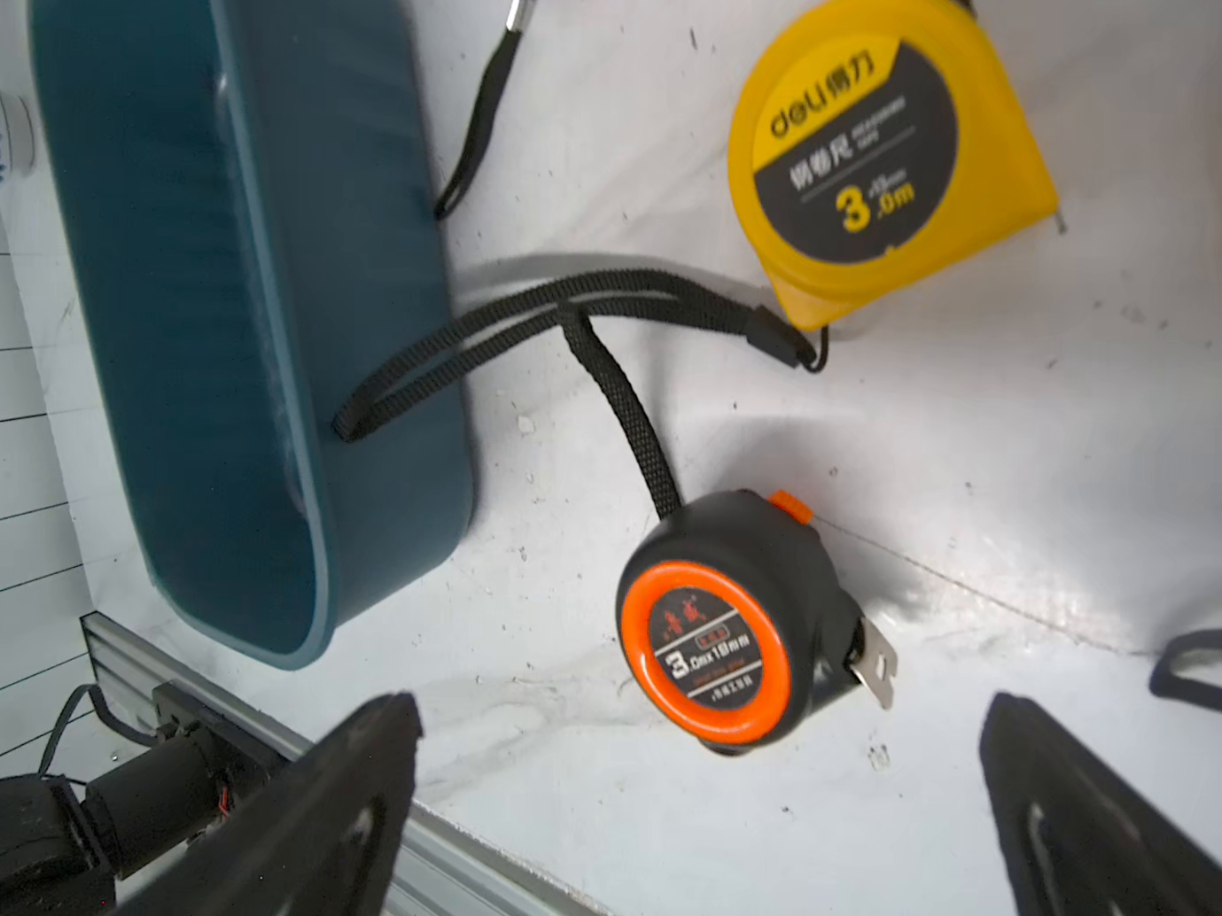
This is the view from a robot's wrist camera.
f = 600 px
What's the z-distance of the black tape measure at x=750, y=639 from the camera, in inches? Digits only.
5.1
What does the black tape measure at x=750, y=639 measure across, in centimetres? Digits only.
5.3
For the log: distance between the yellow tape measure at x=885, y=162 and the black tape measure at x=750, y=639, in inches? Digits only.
3.7
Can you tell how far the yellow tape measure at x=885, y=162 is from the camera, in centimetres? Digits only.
11.4
